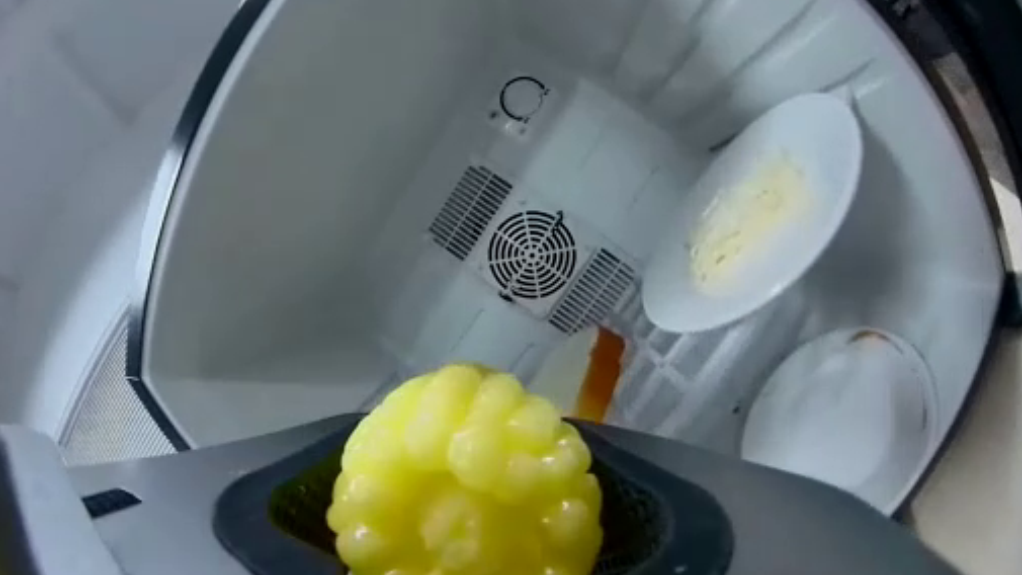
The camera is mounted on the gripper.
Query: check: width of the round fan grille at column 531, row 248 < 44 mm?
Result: No
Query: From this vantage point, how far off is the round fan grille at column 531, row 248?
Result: 265 mm
